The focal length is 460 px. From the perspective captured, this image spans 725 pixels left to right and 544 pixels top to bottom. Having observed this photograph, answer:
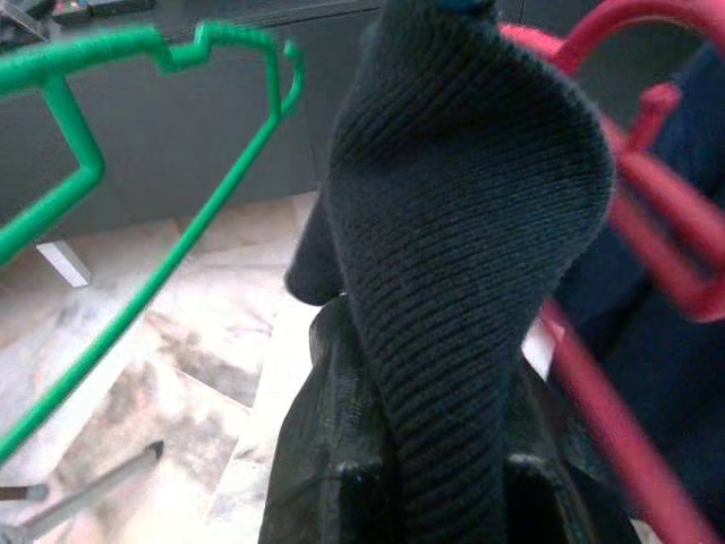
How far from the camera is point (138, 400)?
33.74 inches

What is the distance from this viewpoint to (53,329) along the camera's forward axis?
3.231 ft

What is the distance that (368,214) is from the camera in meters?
0.066

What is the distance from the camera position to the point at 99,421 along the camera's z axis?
2.752ft

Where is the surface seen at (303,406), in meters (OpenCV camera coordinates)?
(-0.009, 0.020, 0.068)

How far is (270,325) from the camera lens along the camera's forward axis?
93.8 cm

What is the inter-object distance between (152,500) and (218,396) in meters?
0.190

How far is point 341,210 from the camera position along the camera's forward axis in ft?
0.230

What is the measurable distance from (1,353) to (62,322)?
12.2 centimetres

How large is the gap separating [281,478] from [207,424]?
2.744ft

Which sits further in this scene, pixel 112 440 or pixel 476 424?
pixel 112 440

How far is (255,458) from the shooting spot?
770 mm

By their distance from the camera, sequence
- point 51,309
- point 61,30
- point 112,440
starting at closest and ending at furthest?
point 61,30 < point 112,440 < point 51,309

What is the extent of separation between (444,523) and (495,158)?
1.85 inches

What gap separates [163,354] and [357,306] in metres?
0.957

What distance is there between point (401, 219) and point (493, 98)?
0.020 meters

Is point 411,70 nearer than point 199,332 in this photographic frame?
Yes

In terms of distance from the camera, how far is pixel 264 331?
36.64 inches

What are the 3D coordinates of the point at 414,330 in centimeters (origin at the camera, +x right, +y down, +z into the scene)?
(0.6, 0.7, 5.8)

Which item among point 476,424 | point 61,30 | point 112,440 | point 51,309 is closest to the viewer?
point 476,424

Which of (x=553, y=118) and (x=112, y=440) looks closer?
(x=553, y=118)

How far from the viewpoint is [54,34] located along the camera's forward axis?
624mm

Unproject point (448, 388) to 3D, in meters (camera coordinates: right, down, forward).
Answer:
(0.010, 0.014, 0.056)
